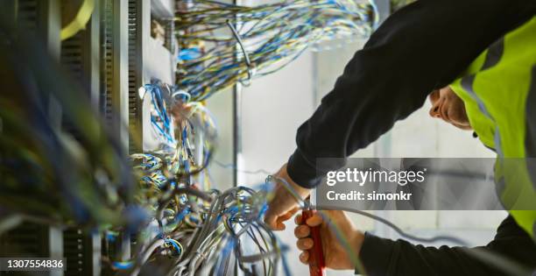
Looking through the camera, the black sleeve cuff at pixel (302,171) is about 129.3 cm away.
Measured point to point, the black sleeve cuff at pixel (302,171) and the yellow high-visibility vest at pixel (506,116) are 46.3 cm apart.
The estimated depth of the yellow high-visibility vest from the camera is 121.0 cm.
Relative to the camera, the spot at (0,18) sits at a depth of 89.6 cm.
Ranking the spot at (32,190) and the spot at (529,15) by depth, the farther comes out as the spot at (529,15).
